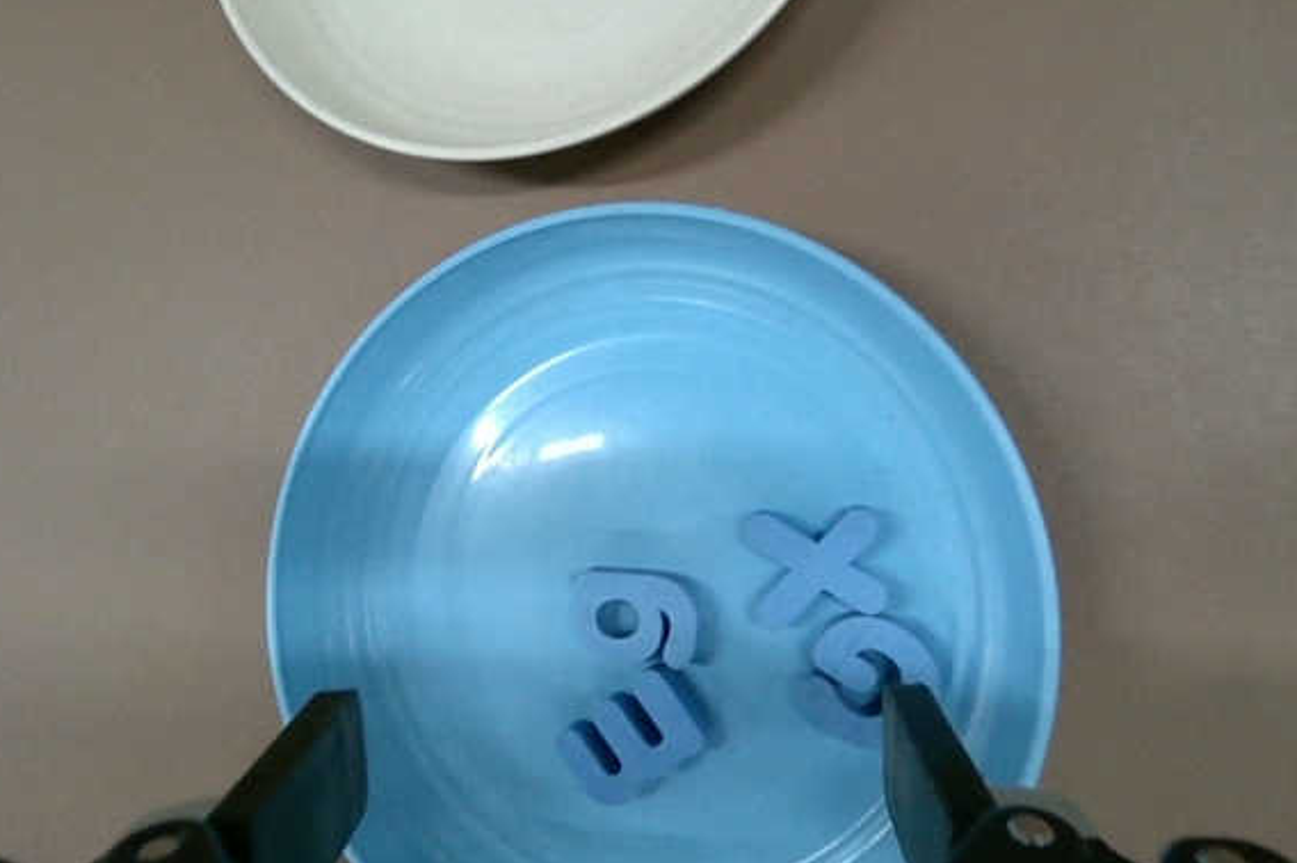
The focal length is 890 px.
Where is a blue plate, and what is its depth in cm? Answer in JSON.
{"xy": [615, 384], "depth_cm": 24.0}
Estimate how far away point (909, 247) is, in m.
0.228
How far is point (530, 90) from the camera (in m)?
0.249
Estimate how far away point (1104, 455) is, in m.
0.213
